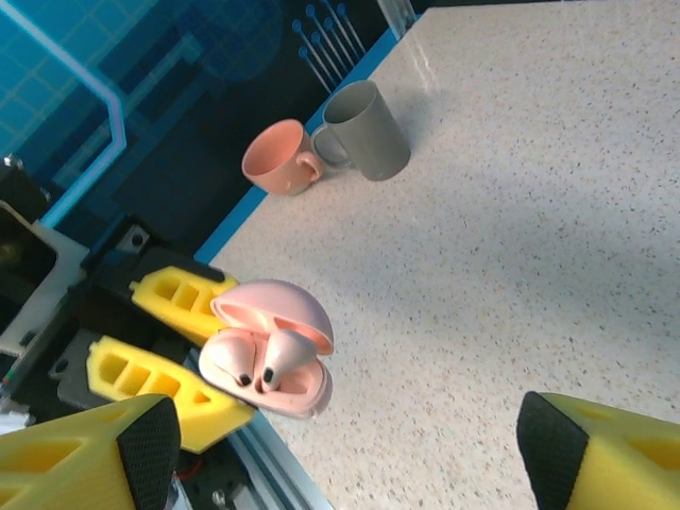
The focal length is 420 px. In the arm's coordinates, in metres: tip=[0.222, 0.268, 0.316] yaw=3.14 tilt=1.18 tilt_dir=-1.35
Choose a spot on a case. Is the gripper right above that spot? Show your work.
Case: at (301, 397)
Going straight down, the gripper lands: below the image
Offset right in the image: about -0.034 m
Offset up in the image: about 0.020 m
Image right, in the arm's axes = (cos(yaw), sin(yaw)) = (cos(3.14), sin(3.14)) = (-1.000, 0.002)
Image up, in the arm's axes = (-sin(yaw), cos(yaw)) = (-0.002, -1.000)
Move = offset right * image right + offset up * image up = -0.034 * (-1.000, 0.002) + 0.020 * (-0.002, -1.000) = (0.034, -0.020) m
Goal = tip + move = (0.222, 0.268) + (0.034, -0.020) = (0.256, 0.248) m
Distance to move = sqrt(0.034^2 + (-0.020)^2) = 0.039 m
Lined up (within 0.02 m)? 0.039 >= 0.02, so no
